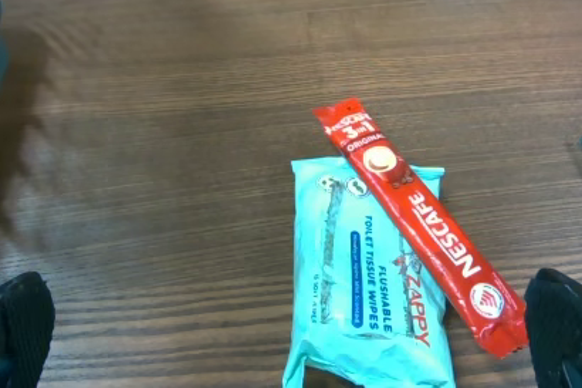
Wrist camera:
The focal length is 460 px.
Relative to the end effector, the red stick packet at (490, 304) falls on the right.
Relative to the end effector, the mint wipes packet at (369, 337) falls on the right.
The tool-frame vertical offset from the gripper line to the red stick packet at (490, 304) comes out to 8.2 centimeters down.
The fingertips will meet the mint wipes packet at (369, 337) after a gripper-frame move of 3.3 centimeters right, 8.5 centimeters down and 6.1 centimeters forward.
